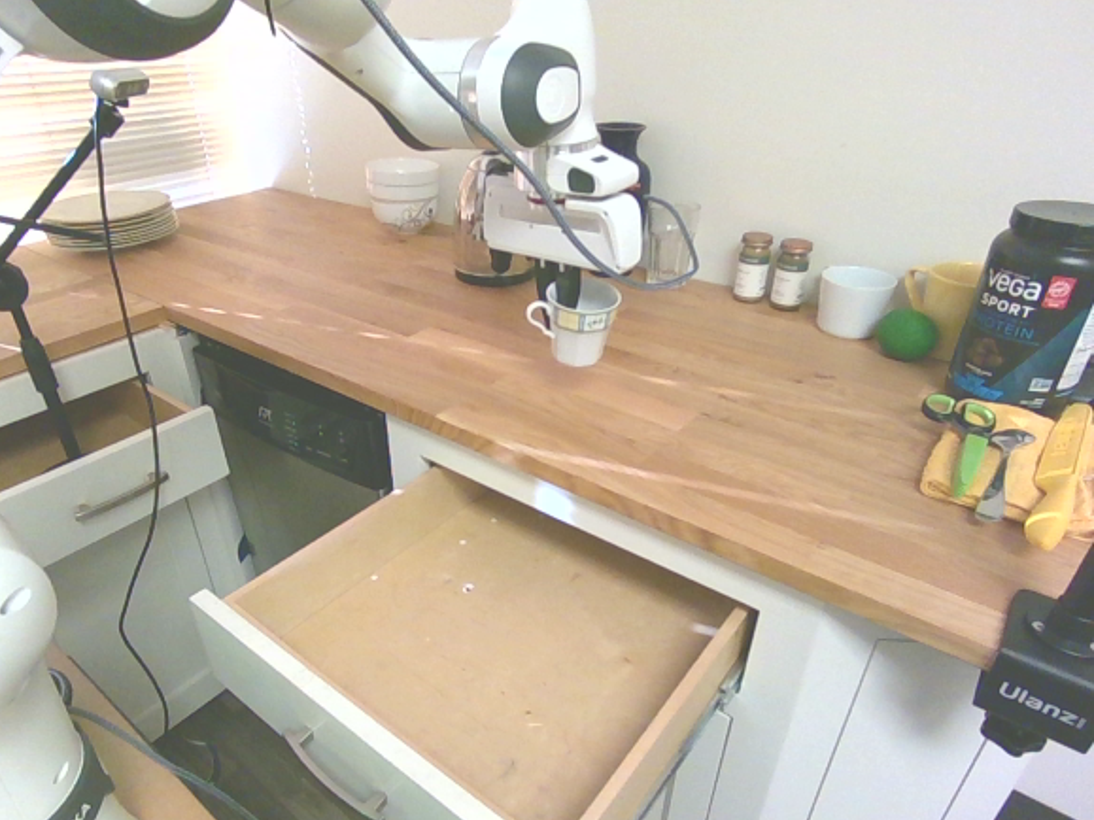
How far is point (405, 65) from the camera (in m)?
0.670
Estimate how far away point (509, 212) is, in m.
0.831
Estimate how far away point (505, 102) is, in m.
0.630
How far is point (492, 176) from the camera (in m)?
0.842
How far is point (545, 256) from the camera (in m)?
0.818
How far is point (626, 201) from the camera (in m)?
0.737
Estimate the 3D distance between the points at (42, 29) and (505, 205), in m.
0.544
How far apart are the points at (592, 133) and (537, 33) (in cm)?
12.0
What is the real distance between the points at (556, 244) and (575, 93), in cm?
16.2
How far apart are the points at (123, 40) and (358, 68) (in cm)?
32.9
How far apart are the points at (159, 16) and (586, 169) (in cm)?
47.1
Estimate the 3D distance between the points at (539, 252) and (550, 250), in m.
0.018
